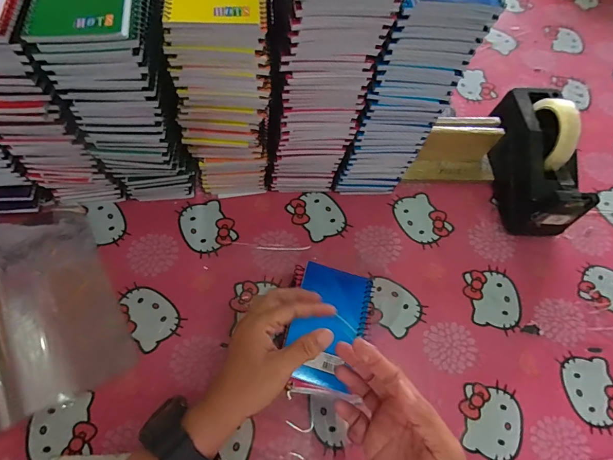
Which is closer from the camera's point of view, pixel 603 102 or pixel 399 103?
pixel 399 103

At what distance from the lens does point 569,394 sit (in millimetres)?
480

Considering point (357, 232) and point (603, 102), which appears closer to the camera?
point (357, 232)

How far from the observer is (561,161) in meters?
0.51

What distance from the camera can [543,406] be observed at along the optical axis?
1.535 feet

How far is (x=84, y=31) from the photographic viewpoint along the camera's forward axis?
275 mm

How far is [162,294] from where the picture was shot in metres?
0.46

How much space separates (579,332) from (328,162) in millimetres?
403

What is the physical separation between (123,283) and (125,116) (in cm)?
22.3

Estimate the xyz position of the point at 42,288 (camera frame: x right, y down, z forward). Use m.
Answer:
(-0.356, 0.078, 0.447)

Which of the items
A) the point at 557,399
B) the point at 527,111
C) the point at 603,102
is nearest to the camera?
the point at 557,399

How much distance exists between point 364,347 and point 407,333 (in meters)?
0.20

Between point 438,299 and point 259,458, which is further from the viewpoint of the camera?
point 438,299

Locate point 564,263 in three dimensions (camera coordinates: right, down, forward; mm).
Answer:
(369, 48, 557)

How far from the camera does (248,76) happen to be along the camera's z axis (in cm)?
33.6

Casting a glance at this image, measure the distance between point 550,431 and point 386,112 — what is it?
0.42 meters

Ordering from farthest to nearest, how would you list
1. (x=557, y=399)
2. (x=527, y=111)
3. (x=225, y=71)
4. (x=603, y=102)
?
(x=603, y=102) > (x=527, y=111) > (x=557, y=399) > (x=225, y=71)

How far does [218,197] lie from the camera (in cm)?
52.6

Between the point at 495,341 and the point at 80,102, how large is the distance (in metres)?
0.56

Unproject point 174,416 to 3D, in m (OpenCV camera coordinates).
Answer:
(-0.103, 0.144, 0.268)

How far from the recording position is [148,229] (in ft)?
1.62

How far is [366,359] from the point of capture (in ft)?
1.00

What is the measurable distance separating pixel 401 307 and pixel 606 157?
1.519ft
